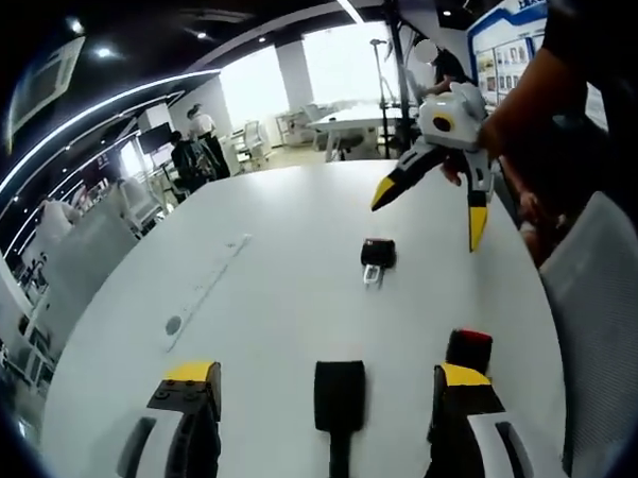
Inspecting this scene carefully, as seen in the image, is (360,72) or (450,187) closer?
(450,187)

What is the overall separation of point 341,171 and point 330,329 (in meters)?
0.529

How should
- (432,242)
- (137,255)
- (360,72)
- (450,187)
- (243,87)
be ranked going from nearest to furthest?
(432,242) < (450,187) < (137,255) < (360,72) < (243,87)

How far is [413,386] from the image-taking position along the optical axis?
0.183m

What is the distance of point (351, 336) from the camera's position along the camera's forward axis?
0.251 metres

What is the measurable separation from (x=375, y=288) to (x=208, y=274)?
32.2 centimetres

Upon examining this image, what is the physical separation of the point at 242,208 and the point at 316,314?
442 mm

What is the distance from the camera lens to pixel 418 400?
0.551ft

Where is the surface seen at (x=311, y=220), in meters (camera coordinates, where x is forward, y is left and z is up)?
(0.479, 0.016, 0.040)

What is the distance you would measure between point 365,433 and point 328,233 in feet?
1.113

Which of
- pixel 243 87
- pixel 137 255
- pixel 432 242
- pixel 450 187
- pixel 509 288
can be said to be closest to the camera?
pixel 509 288

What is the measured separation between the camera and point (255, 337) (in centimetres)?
27.7

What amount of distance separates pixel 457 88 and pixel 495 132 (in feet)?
0.246

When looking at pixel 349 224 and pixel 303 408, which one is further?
pixel 349 224

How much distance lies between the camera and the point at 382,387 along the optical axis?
0.629ft

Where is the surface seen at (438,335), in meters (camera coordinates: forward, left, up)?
(0.221, -0.142, -0.111)

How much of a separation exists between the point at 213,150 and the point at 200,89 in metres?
2.442

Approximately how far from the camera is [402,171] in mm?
266

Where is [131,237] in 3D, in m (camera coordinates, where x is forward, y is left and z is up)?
(0.687, 0.772, 0.028)

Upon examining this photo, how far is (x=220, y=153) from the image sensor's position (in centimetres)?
280.2

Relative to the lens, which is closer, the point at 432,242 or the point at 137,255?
the point at 432,242

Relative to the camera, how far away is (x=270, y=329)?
28.3cm

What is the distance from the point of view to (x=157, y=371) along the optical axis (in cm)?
24.7
